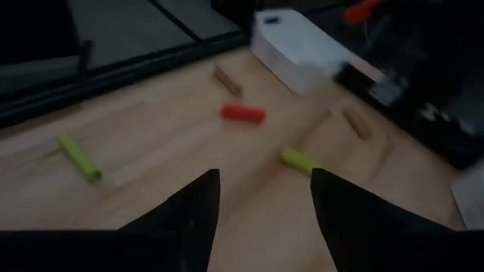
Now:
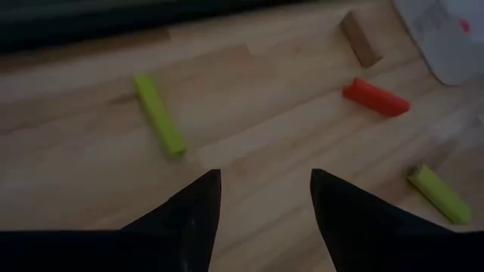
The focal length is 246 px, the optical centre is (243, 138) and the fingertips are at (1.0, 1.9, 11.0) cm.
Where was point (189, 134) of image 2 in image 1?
[104, 165]
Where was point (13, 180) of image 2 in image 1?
out of view
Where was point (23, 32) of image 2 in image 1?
out of view
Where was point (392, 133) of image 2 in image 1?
[262, 133]
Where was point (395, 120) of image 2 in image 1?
[264, 124]
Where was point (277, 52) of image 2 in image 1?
[168, 100]
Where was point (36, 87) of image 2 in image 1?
out of view
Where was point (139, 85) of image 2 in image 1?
[62, 140]
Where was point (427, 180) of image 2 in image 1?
[290, 156]
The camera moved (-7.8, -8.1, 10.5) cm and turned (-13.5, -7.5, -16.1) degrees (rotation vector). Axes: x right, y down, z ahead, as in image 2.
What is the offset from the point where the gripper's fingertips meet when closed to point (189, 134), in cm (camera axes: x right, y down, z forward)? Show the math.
Match in image 1: (104, 165)
Lens distortion: small
Without the rotation = (104, 165) rotated by (13.5, 7.5, 16.1) degrees = (147, 74)
Parallax in y = 74 − 134 = -60 px
Pixels from centre = 74 − 138 = -64 px
Depth = (focal length × move down − pixels from centre × move ahead) ÷ parallax = (246 × (-8.1) − (-64) × 10.5) ÷ (-60) = (-1992.6 − (-672)) ÷ (-60) = -1320.6 ÷ (-60) = 22.0 cm
Right of the camera = (x − centre x) × depth ÷ focal length = (189 − 243) × 22.0 ÷ 246 = -4.8 cm
Down from the camera = (y − centre y) × depth ÷ focal length = (134 − 138) × 22.0 ÷ 246 = -0.4 cm
Offset = (right, down, depth) − fingertips = (-4.8, -0.4, 22.0) − (1.0, 1.9, 11.0) = (-5.8, -2.3, 11.0) cm
Between the fingers? no
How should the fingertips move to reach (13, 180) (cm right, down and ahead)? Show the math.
Match in image 1: out of view, so can't triangulate
Depth ≈ 17.1 cm
Right of the camera ≈ -16.3 cm
Down from the camera ≈ 3.0 cm
Offset = (right, down, depth) − fingertips = (-16.3, 3.0, 17.1) − (1.0, 1.9, 11.0) = (-17.3, 1.1, 6.1) cm
Between the fingers? no
